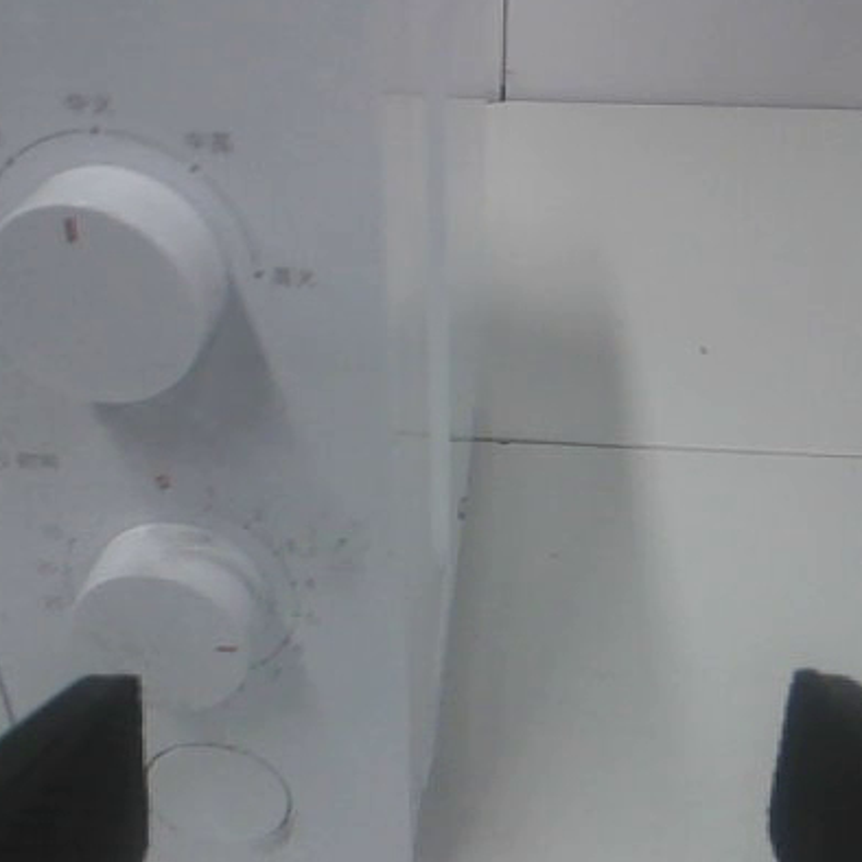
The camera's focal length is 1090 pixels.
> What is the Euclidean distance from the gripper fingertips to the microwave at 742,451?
Right now, the microwave at 742,451 is 39.4 centimetres from the gripper tips.
